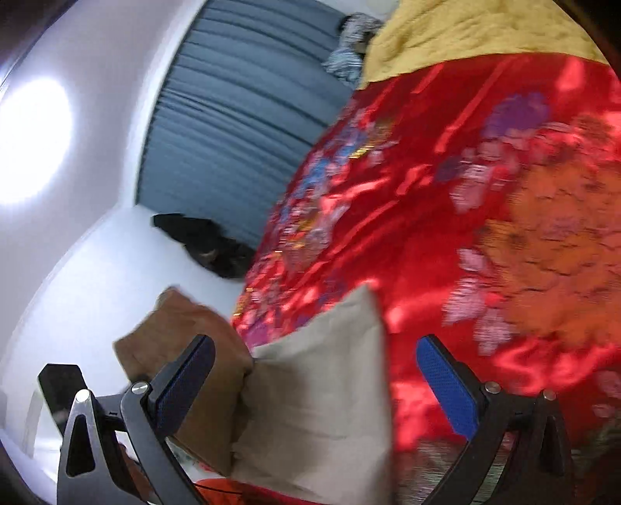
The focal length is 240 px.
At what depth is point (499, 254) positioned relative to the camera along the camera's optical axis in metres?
0.122

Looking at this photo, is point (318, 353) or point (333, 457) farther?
point (318, 353)

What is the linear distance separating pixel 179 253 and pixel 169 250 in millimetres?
150

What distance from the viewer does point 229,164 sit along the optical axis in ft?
7.507

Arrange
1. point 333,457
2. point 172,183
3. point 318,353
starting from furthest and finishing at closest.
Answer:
point 172,183 > point 318,353 > point 333,457

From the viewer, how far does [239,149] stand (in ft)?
7.149

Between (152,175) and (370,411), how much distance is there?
3206mm

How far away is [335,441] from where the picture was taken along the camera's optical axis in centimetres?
16.7

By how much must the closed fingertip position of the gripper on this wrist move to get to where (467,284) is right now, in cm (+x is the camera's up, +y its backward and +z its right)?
(2.4, -1.1, 10.6)

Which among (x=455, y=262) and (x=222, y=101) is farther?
(x=222, y=101)

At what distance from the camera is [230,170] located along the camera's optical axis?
2336 mm

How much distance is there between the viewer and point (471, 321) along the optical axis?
0.124m

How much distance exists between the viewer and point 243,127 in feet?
6.638

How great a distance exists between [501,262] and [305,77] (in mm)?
2235

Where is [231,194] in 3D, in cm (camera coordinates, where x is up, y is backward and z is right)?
(82.2, -252.2, -92.5)

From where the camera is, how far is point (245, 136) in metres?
2.091

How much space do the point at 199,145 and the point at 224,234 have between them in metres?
1.143

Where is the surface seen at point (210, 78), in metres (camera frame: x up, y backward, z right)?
(1.844, -1.632, -0.998)

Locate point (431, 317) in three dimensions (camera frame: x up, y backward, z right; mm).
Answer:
(-38, -158, 88)

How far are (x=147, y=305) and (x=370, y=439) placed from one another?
8.589 feet

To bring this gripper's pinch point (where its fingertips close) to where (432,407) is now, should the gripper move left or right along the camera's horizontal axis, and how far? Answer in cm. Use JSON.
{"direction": "right", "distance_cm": 7.4}

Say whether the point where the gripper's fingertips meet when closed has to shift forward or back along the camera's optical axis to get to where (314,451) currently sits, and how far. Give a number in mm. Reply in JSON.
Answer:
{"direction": "forward", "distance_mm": 48}

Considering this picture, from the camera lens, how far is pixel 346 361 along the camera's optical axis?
21.4 centimetres

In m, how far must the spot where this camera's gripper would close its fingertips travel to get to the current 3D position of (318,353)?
0.135

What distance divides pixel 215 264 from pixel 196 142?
141.2 centimetres

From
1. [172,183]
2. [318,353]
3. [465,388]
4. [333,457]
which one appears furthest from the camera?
[172,183]

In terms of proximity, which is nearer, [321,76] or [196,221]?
[321,76]
